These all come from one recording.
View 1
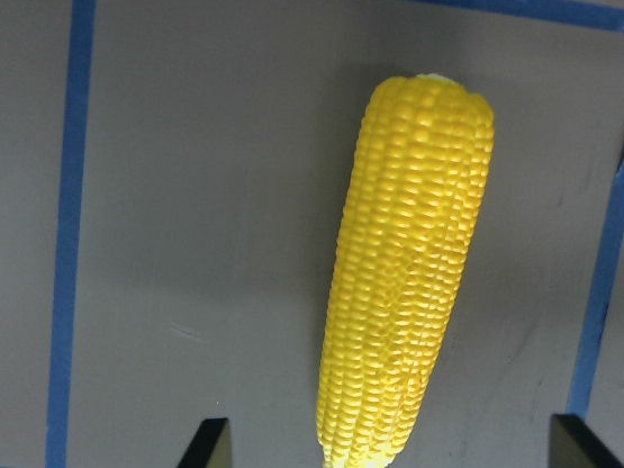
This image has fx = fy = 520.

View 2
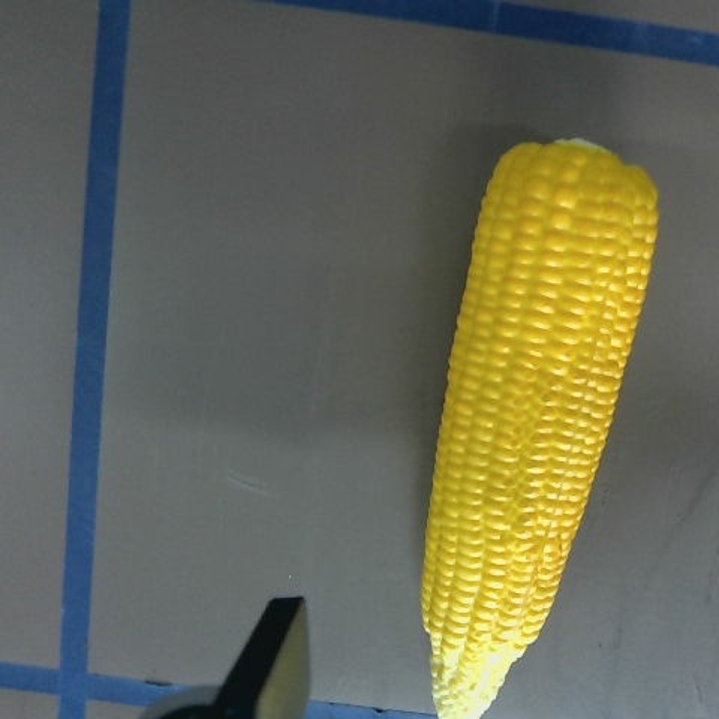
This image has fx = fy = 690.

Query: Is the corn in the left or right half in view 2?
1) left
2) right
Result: 2
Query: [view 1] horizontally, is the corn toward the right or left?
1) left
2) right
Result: 2
